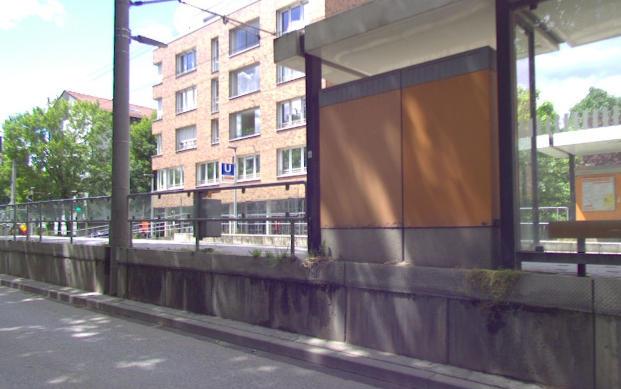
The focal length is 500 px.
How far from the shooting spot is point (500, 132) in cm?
415

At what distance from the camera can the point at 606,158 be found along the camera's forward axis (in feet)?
12.0

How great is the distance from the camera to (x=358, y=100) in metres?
5.29

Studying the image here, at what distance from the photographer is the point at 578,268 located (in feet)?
13.7

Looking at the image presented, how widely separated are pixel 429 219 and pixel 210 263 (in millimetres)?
3338

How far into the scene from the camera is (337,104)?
551 cm

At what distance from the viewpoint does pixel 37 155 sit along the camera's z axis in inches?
1931

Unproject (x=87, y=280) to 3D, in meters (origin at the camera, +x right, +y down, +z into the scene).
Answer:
(-4.21, 1.58, 9.50)

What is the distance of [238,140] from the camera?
107 feet

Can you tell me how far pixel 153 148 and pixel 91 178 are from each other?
820 inches

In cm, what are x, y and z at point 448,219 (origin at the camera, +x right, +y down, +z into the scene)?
(127, 23, 451)

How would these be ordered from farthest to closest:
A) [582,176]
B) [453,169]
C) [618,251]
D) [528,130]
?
[453,169] → [528,130] → [582,176] → [618,251]

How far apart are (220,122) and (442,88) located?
1203 inches

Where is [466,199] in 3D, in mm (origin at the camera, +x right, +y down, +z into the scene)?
(1402, 48, 4422)

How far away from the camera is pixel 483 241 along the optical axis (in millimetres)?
4262

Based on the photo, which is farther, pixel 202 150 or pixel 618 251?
pixel 202 150

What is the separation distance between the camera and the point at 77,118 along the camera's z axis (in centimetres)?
5041

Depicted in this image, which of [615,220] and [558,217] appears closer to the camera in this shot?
[615,220]

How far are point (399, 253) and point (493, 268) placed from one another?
973 mm

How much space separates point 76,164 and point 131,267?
53789mm

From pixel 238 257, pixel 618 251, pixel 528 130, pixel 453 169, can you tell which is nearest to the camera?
pixel 618 251

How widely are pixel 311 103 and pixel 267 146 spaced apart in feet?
82.2

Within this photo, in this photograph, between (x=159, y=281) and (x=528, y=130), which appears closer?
(x=528, y=130)
